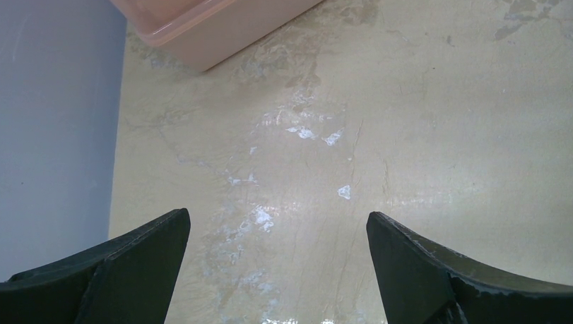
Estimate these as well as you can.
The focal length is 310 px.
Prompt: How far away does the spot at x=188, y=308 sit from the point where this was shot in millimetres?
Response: around 397 mm

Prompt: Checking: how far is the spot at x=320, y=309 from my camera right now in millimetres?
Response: around 362 mm

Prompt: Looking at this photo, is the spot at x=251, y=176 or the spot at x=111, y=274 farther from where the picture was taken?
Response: the spot at x=251, y=176

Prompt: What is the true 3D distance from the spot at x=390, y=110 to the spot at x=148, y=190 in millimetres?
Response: around 351 mm

